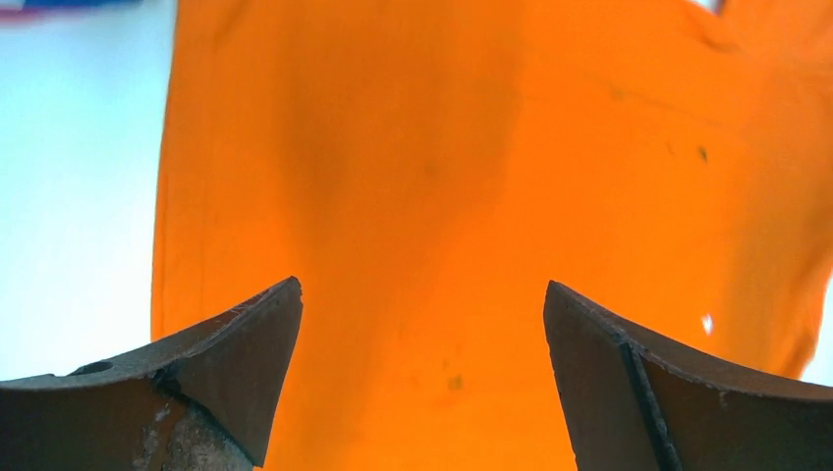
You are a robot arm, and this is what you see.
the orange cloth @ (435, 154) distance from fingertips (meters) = 0.162
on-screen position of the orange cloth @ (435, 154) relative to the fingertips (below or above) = above
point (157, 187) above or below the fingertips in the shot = above
